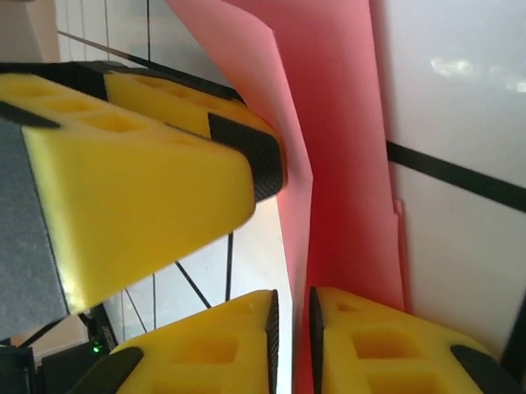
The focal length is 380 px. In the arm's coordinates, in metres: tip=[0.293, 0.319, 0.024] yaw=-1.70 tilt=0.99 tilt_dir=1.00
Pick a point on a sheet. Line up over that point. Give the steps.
Sheet: at (339, 173)
Going straight down, the gripper lands at: (296, 307)
Offset right in the picture ~ 0.008 m
Offset up in the picture ~ 0.033 m
Picture right, in the arm's axes = (cos(yaw), sin(yaw)) = (cos(-1.70), sin(-1.70)) = (-0.129, -0.992)
Picture up, in the arm's axes = (-sin(yaw), cos(yaw)) = (0.992, -0.129)
Move = offset right * picture right + offset up * picture up = 0.008 * (-0.129, -0.992) + 0.033 * (0.992, -0.129) = (0.032, -0.012) m
Goal = tip + move = (0.293, 0.319) + (0.032, -0.012) = (0.325, 0.307) m
Length of the move = sqrt(0.032**2 + (-0.012)**2) = 0.034 m
Already lined up (within 0.02 m)? 0.034 >= 0.02, so no
